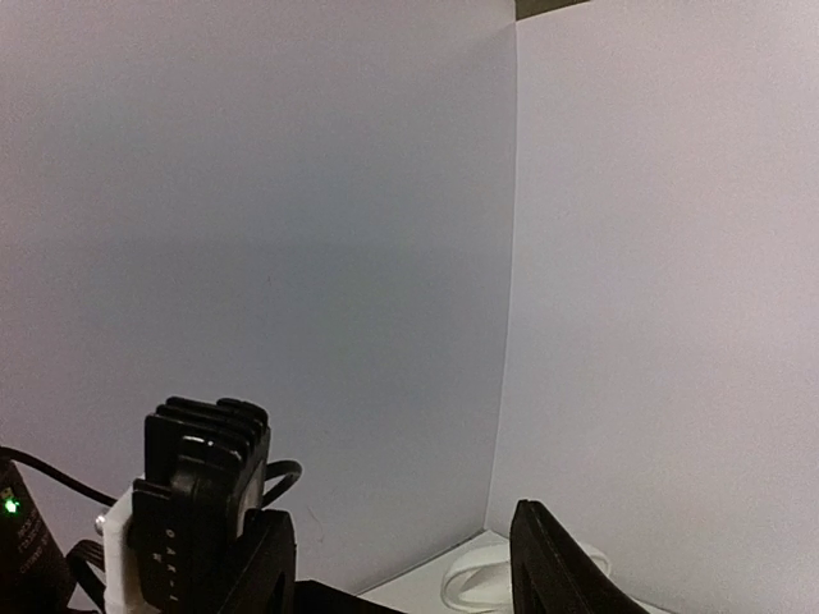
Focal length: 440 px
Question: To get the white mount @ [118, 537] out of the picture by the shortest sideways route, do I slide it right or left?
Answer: left

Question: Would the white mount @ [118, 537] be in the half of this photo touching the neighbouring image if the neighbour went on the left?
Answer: yes

